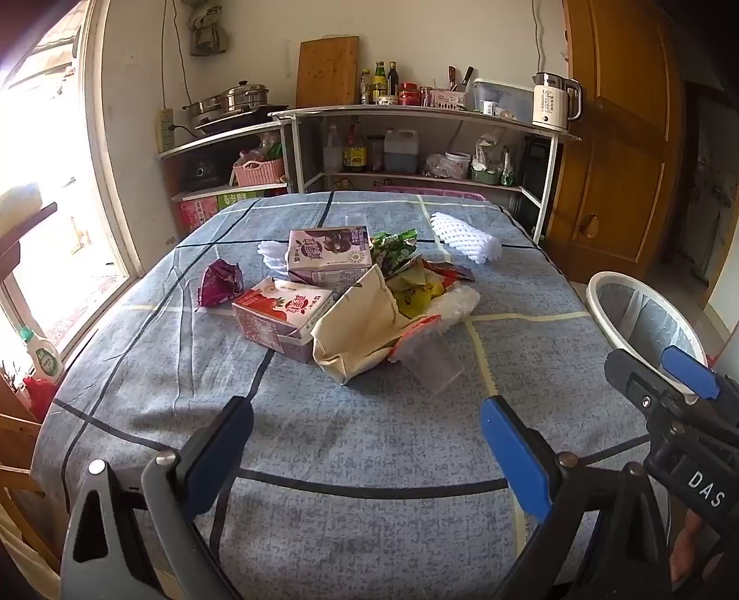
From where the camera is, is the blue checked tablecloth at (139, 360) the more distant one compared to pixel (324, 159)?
Nope
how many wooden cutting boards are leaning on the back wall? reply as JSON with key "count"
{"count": 1}
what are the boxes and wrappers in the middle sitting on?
A table covered with a cloth
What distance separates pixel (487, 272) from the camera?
Approximately 305 millimeters
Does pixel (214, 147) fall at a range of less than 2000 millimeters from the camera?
Yep
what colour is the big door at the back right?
Brown
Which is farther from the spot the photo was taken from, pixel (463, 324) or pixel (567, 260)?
Pixel (567, 260)
